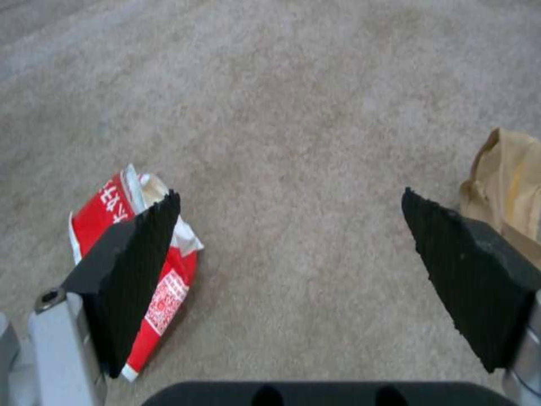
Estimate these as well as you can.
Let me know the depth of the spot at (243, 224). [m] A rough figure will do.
around 0.30 m
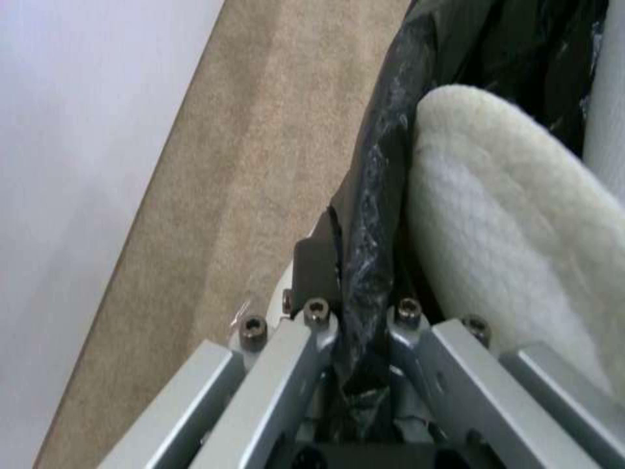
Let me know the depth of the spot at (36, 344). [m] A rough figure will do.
around 0.38 m
